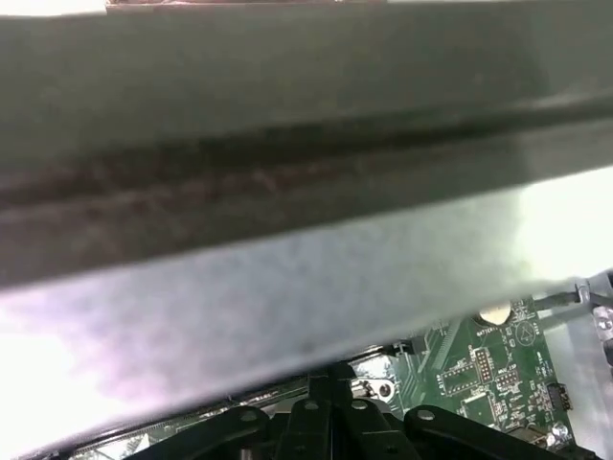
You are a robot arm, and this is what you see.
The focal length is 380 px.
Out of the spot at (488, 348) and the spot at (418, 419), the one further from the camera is the spot at (488, 348).
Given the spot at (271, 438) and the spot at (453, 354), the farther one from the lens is the spot at (453, 354).
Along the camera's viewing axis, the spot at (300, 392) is 164 mm out.
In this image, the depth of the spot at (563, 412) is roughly 194 mm.
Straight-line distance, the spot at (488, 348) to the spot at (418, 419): 110 mm.
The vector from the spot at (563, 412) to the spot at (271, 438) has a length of 173 mm.
